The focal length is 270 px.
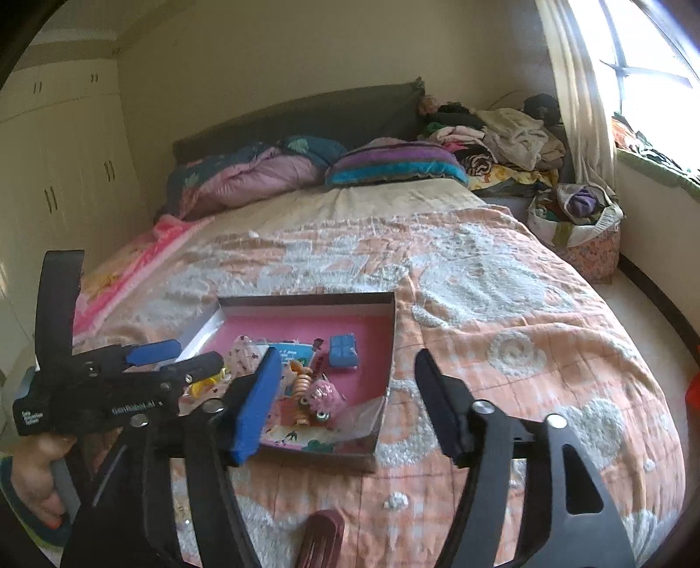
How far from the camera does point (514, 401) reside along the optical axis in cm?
21.3

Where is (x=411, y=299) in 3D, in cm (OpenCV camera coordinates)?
(9.4, 1.8, 38.5)

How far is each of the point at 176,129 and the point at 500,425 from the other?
2886 millimetres

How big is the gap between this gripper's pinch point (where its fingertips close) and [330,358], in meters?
0.161

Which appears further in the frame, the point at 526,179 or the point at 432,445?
the point at 526,179

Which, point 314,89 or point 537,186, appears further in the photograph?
point 314,89

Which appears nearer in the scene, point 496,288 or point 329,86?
point 496,288

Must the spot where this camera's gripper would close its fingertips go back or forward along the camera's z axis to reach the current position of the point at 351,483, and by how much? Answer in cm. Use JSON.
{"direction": "forward", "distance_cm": 5.5}

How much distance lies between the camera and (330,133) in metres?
1.748

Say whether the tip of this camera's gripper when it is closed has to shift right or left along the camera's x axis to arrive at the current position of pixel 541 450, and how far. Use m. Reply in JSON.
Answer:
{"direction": "right", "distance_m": 0.057}

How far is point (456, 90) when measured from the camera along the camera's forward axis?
61.76 inches

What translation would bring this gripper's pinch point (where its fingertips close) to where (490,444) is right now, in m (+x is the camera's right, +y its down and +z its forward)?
(0.038, 0.007, -0.072)

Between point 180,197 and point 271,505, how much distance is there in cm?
144.7

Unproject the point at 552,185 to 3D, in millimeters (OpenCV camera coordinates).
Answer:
(1191, -587, 1141)

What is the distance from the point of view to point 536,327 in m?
0.264

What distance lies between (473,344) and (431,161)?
1002 mm

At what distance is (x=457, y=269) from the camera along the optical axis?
44.4 cm

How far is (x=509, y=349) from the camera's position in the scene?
0.264 m

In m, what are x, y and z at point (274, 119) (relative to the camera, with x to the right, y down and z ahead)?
(-0.570, -1.316, 1.755)

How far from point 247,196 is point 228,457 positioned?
1.359 meters

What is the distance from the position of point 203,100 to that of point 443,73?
2.075 meters

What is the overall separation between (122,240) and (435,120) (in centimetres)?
292.0

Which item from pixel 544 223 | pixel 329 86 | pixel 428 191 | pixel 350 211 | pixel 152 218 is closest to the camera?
pixel 350 211

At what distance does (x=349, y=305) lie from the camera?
0.375 meters

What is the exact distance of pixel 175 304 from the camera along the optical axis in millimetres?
503

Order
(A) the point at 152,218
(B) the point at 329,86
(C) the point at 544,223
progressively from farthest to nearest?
1. (A) the point at 152,218
2. (B) the point at 329,86
3. (C) the point at 544,223

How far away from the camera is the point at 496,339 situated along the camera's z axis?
0.273 m
